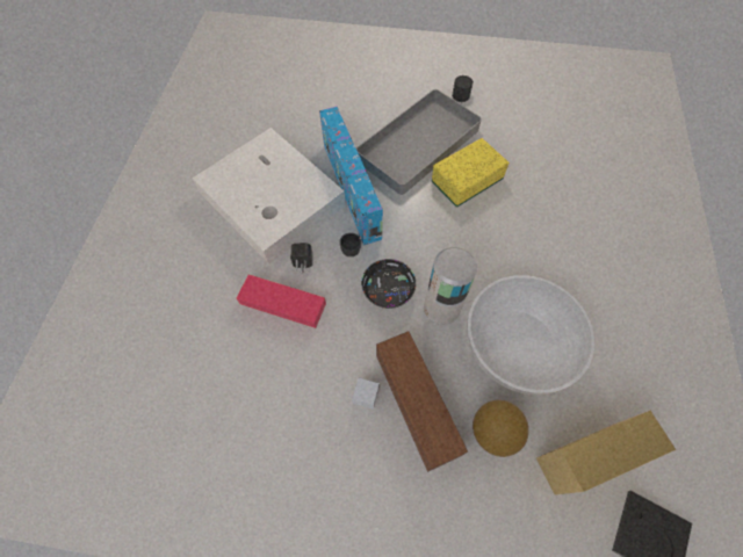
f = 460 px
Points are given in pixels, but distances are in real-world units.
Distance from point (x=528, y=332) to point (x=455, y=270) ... 0.18 metres
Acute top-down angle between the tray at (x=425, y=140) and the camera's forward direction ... 45 degrees
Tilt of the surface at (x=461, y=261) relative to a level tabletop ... 0 degrees
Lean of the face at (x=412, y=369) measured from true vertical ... 90 degrees
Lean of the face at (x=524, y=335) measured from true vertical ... 90 degrees
